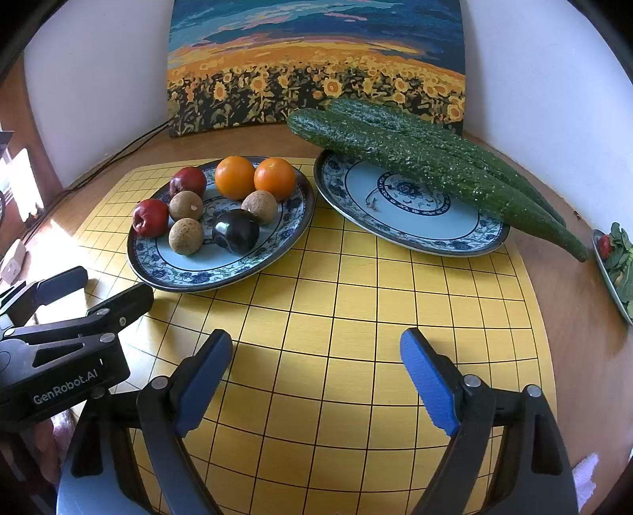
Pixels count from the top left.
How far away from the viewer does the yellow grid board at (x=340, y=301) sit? 13.5 cm.
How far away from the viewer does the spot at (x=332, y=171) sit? 19.8 cm.
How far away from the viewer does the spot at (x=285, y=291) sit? 13.9 cm.
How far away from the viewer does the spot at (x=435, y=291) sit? 13.8 cm.
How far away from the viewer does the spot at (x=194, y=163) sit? 24.3 cm.
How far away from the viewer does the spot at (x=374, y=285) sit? 14.1 cm.
